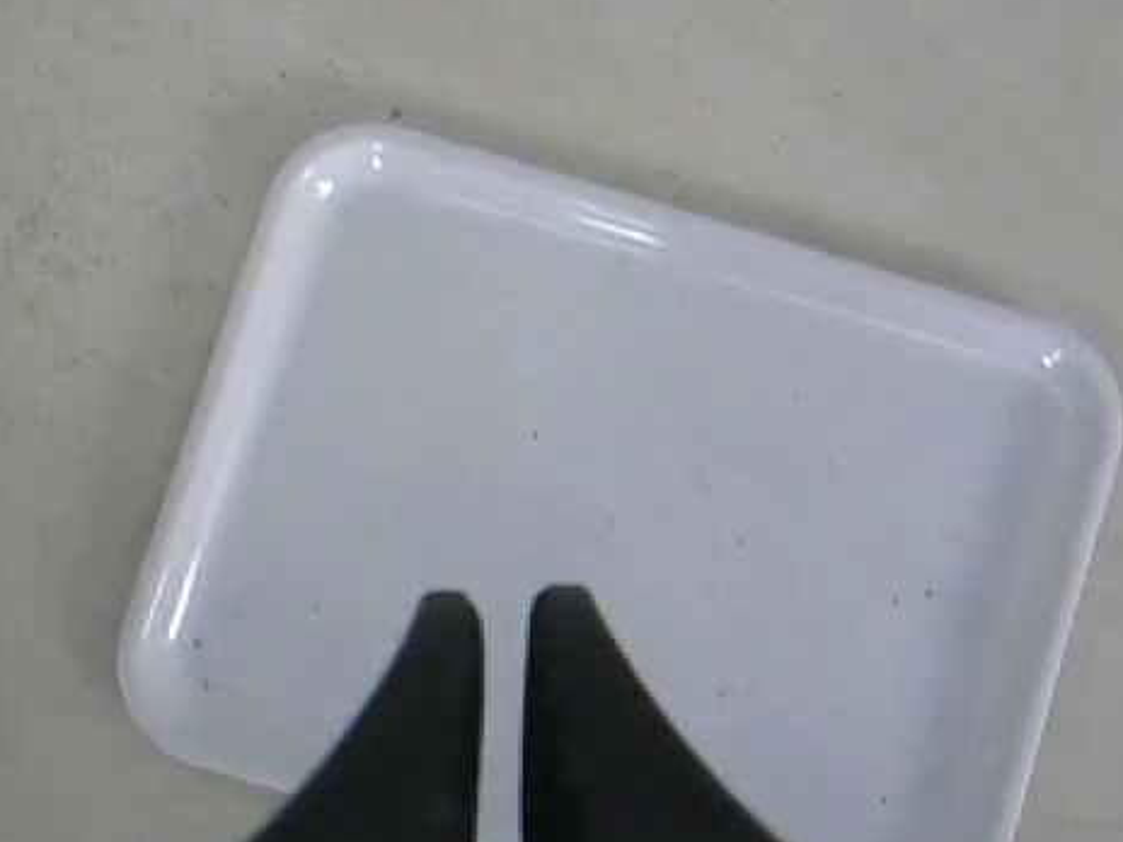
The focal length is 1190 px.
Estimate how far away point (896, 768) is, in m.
0.35
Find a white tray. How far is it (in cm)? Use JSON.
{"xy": [821, 473], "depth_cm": 36.0}
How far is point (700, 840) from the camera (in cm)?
7.5
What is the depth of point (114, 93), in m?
0.36
